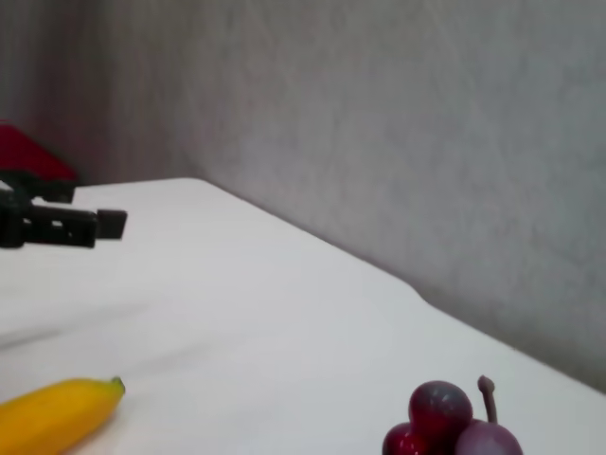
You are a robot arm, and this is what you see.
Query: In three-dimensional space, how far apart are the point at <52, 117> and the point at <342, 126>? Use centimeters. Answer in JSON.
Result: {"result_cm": 92}
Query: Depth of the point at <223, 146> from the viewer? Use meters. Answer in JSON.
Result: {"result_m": 0.90}
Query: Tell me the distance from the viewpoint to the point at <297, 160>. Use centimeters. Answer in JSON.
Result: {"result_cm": 79}
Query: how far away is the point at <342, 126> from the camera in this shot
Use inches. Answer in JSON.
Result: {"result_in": 28}
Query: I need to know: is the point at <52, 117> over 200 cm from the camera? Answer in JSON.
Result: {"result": false}
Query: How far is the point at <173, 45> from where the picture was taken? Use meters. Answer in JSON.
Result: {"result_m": 0.95}
